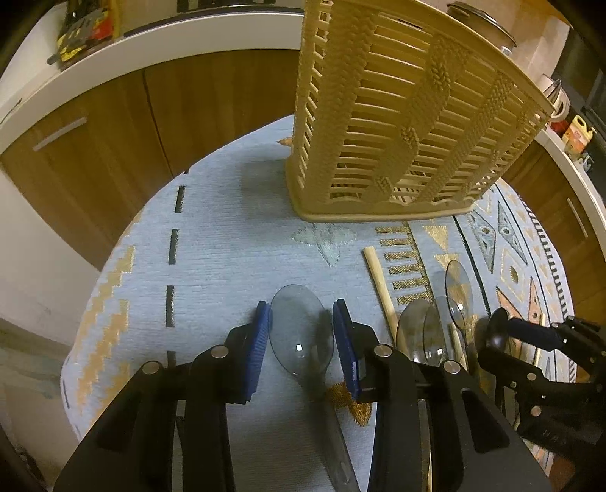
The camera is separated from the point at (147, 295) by 5 in.
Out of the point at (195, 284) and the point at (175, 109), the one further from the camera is the point at (175, 109).
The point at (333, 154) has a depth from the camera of 4 in.
